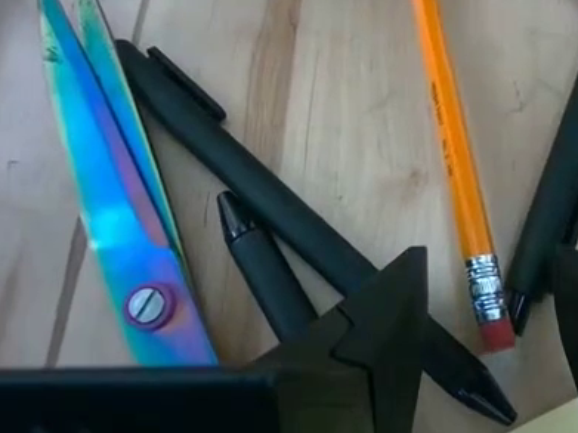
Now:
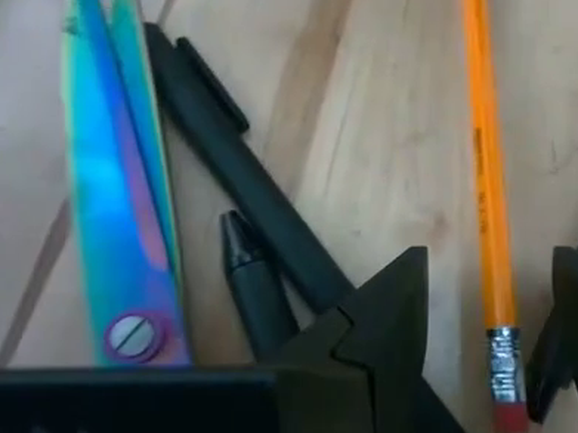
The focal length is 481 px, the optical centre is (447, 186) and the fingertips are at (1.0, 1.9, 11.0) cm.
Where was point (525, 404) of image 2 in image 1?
[509, 321]
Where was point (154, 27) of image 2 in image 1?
[125, 42]
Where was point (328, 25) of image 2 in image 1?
[285, 16]
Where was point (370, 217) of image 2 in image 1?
[349, 181]
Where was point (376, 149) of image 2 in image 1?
[345, 119]
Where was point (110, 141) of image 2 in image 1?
[101, 145]
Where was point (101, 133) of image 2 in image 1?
[92, 140]
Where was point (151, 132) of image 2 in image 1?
[136, 133]
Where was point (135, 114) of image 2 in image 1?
[119, 119]
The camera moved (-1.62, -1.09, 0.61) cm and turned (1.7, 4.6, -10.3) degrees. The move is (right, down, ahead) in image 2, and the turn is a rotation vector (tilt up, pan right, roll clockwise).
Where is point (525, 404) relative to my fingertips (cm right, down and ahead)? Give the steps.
Same point in image 1: (509, 321)
Lens distortion: small
Corrected for the turn = (509, 321) rotated by (-1.7, -4.6, 10.3) degrees = (444, 341)
Disparity in x = 444 - 525 = -81 px
Pixels from centre = 444 - 447 = -3 px
Depth = (focal length * move right - pixels from centre * move ahead) / disparity = (481 * (-1.62) - (-3) * 0.61) / (-81) = (-779.22 - (-1.83)) / (-81) = -777.39 / (-81) = 9.6 cm
Right of the camera = (x - centre x) * depth / focal length = (525 - 447) * 9.6 / 481 = 1.6 cm
Down from the camera = (y - centre y) * depth / focal length = (404 - 186) * 9.6 / 481 = 4.4 cm
From the fingertips = (right, down, depth) - fingertips = (1.6, 4.4, 9.6) - (1.0, 1.9, 11.0) = (0.6, 2.5, -1.4) cm
Between the fingers? no
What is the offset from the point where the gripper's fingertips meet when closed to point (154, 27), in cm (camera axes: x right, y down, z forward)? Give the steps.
Same point in image 1: (125, 42)
Lens distortion: small
Corrected for the turn = (125, 42) rotated by (-1.7, -4.6, 10.3) degrees = (102, -12)
Disparity in x = 102 - 154 = -52 px
Pixels from centre = 102 - 447 = -345 px
Depth = (focal length * move right - pixels from centre * move ahead) / disparity = (481 * (-1.62) - (-345) * 0.61) / (-52) = (-779.22 - (-210.45)) / (-52) = -568.77 / (-52) = 10.9 cm
Right of the camera = (x - centre x) * depth / focal length = (154 - 447) * 10.9 / 481 = -6.6 cm
Down from the camera = (y - centre y) * depth / focal length = (27 - 186) * 10.9 / 481 = -3.6 cm
From the fingertips = (right, down, depth) - fingertips = (-6.6, -3.6, 10.9) - (1.0, 1.9, 11.0) = (-7.6, -5.5, -0.1) cm
Between the fingers? no
